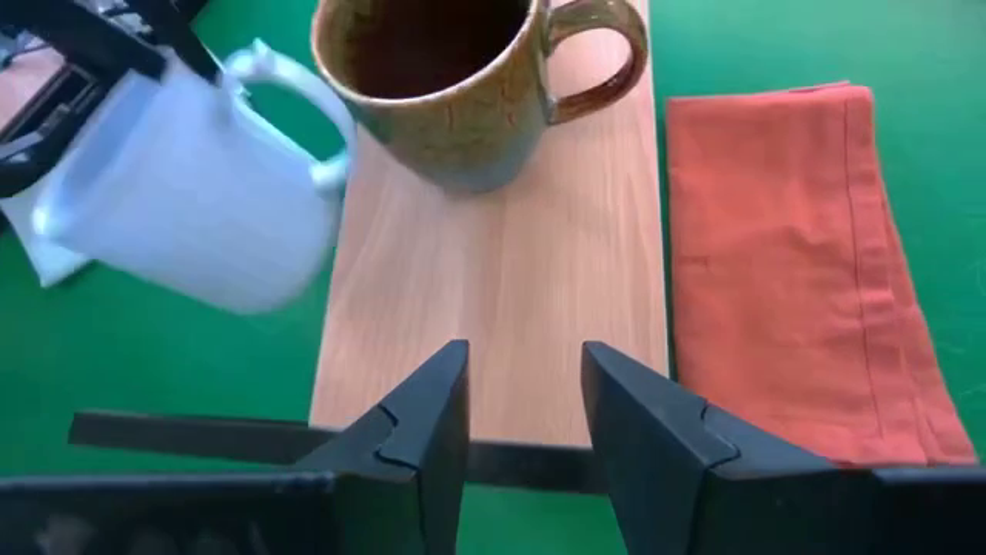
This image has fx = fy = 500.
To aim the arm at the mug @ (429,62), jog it 4.5 centimetres to the left and 7.0 centimetres up.
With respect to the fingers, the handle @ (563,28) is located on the right.
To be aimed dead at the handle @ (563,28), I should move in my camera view up.
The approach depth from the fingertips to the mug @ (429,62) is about 19.4 centimetres.
